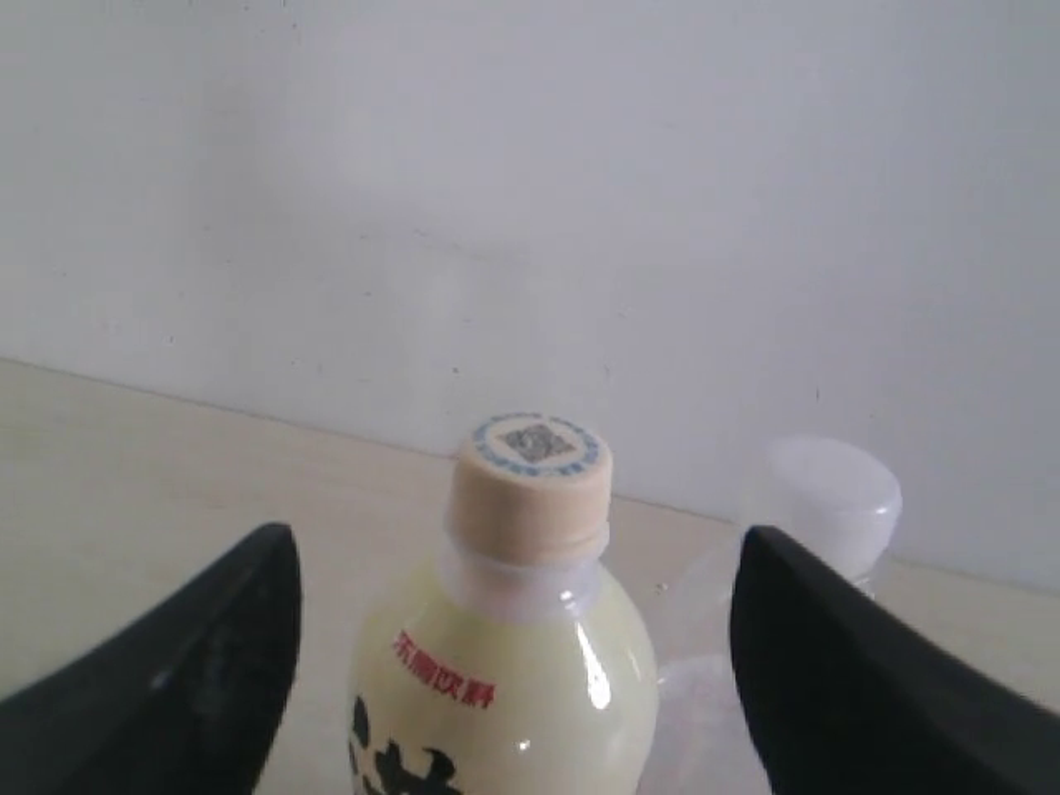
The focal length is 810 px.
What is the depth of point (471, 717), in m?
0.148
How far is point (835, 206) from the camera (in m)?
0.444
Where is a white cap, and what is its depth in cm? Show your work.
Pixel: (815, 487)
Opposite edges: (753, 467), (891, 531)
Span in pixels = √((891 − 753)² + (531 − 467)²) = 152 px
Physical span ≈ 9.3 cm
Distance = focal length × physical span ÷ span in pixels = 810 × 9.3 ÷ 152 = 49.6 cm
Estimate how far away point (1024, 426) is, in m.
0.468
